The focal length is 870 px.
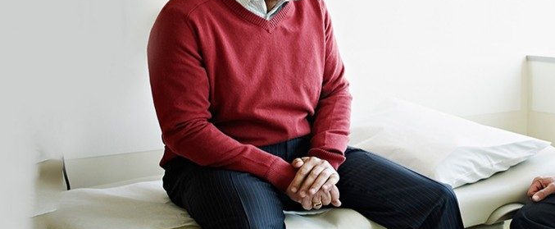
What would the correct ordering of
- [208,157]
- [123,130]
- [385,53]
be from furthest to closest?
[385,53] > [123,130] > [208,157]

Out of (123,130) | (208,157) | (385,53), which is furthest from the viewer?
(385,53)

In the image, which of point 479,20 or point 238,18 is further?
point 479,20

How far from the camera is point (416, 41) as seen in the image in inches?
116

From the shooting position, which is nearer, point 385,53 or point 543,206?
point 543,206

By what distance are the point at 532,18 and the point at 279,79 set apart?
1.53 meters

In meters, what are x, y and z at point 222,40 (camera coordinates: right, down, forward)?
(-0.12, -0.17, 1.96)

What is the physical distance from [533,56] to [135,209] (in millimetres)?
1835

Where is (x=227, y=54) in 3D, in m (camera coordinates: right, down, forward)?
(-0.11, -0.13, 1.96)

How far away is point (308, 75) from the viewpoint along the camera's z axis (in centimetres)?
210

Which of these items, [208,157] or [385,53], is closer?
[208,157]

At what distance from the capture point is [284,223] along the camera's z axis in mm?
1856

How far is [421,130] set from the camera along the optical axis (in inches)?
93.6

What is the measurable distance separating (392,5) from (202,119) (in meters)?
1.15

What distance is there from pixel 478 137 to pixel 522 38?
38.8 inches

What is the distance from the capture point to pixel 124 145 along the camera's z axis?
233cm

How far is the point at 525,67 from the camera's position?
3252mm

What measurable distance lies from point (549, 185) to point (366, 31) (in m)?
0.83

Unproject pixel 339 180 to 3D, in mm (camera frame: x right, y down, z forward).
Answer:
(147, 157, 2096)

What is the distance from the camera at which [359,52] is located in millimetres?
2791

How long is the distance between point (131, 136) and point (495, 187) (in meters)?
0.95

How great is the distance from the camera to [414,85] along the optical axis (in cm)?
296

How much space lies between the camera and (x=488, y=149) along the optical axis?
2298 mm
